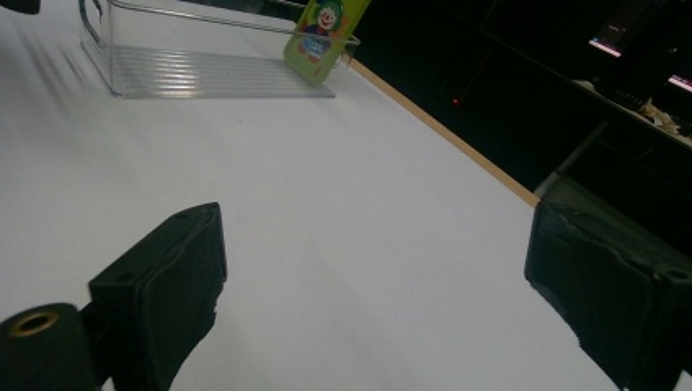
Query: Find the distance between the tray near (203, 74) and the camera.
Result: 0.36 m
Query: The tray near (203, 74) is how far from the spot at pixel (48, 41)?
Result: 0.12 m
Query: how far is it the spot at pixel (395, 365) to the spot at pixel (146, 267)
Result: 0.17 m
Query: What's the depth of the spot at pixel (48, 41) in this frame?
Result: 0.30 m
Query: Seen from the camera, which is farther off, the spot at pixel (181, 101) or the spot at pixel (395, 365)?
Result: the spot at pixel (181, 101)
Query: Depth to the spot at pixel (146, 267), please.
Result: 0.06 m
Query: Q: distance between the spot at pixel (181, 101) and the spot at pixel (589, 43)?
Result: 1.57 m
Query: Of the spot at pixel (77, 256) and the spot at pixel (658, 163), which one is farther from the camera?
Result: the spot at pixel (658, 163)
